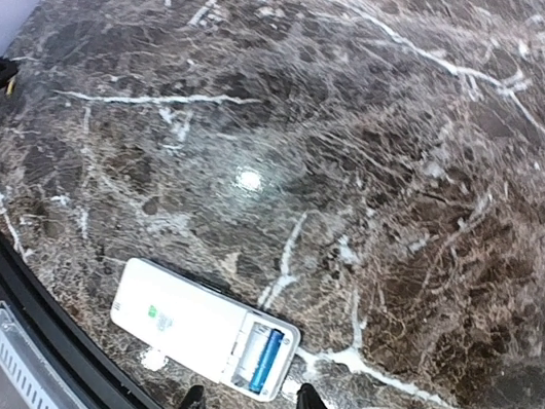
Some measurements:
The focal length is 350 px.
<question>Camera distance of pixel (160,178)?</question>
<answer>Its depth is about 10.9 inches.</answer>
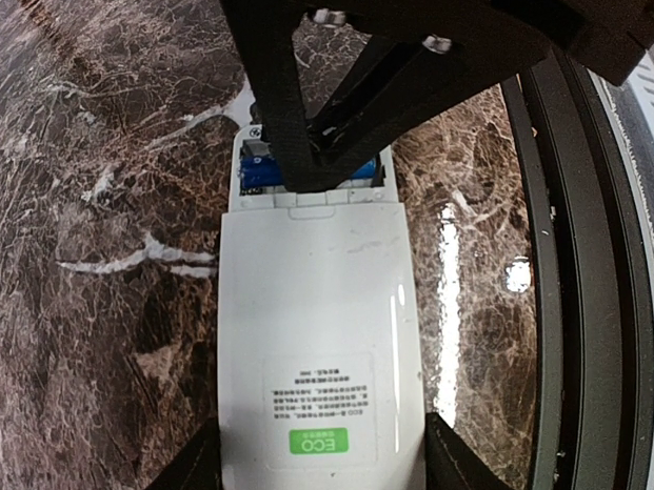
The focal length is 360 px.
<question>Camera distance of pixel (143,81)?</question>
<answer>Its depth is about 5.9 inches.</answer>
